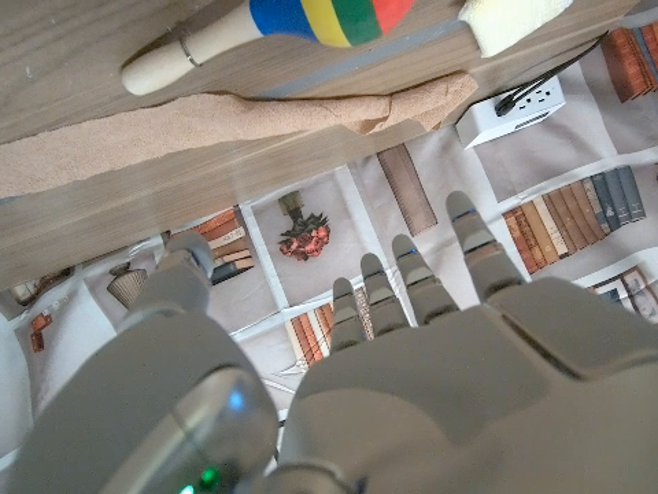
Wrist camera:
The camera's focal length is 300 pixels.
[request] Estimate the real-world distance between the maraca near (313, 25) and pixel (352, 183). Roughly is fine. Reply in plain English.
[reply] ~39 centimeters
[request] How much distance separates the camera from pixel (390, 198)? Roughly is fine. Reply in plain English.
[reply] That's 52 centimeters.
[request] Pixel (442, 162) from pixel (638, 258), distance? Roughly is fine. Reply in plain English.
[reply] Approximately 35 centimeters.
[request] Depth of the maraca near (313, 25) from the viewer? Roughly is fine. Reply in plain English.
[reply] Roughly 15 centimeters.
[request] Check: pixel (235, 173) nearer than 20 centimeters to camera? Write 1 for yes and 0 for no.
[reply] 0
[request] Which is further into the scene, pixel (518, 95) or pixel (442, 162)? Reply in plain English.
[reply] Pixel (442, 162) is more distant.
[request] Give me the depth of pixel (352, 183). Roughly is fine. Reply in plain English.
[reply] Pixel (352, 183) sits about 53 centimeters away.
